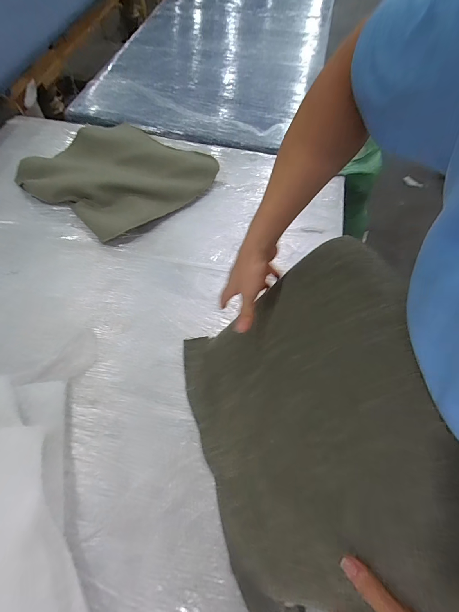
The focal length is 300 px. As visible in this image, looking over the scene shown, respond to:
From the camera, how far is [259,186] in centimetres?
90.2

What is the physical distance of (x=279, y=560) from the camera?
0.473m

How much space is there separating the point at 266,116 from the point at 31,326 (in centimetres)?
100.1

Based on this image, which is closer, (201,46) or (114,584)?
(114,584)

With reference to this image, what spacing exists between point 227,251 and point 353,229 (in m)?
0.710

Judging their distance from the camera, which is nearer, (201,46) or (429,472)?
(429,472)

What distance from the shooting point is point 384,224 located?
1.642 m

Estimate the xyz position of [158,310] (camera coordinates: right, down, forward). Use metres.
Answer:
(-0.172, 0.008, 0.710)

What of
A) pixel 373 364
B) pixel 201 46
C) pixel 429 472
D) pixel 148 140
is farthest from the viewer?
pixel 201 46

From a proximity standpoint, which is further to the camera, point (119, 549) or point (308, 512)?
point (119, 549)

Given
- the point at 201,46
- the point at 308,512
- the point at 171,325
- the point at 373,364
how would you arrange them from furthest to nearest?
the point at 201,46 > the point at 171,325 > the point at 308,512 > the point at 373,364

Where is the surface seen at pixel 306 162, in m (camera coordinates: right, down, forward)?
(0.091, -0.172, 0.350)

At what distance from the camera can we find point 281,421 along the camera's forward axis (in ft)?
1.552

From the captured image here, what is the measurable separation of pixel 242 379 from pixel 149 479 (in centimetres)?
25.7

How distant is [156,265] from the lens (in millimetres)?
760

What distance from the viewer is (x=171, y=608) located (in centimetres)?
50.1

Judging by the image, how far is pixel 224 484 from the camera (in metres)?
0.560

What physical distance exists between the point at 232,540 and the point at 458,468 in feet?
1.308

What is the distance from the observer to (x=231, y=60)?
1216 millimetres

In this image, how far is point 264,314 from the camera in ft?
1.674

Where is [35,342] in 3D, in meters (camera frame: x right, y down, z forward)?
(-0.444, 0.081, 0.660)

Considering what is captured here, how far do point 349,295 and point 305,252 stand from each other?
447mm

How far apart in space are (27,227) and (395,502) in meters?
0.960
